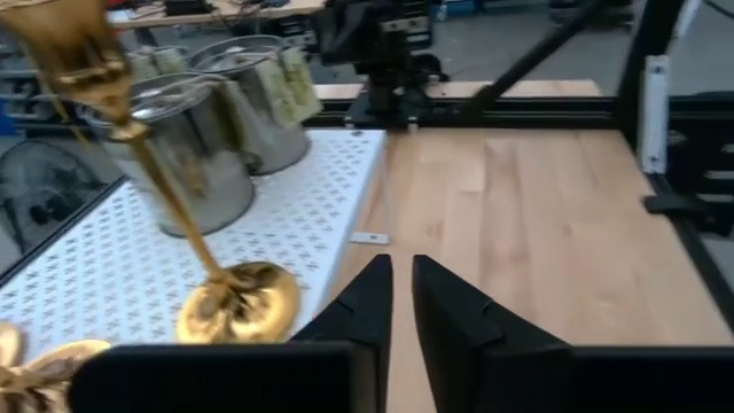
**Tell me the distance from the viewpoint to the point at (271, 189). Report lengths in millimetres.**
Somewhere near 294 millimetres.

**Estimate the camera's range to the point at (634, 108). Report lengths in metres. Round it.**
About 0.51 metres from the camera.

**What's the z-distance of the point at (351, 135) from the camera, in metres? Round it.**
Somewhere near 0.34 metres.

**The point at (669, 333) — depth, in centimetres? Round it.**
Roughly 31 centimetres.

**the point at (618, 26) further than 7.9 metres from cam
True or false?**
false

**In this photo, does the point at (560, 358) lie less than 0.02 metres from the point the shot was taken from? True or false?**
false

